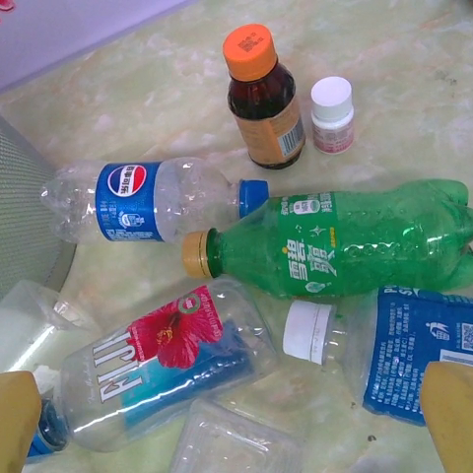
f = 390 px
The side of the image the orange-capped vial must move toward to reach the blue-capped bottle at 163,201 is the left.
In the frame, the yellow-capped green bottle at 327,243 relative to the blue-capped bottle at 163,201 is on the right.
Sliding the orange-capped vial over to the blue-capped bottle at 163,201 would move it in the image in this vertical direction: down.
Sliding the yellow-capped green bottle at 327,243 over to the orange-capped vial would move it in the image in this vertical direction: up.
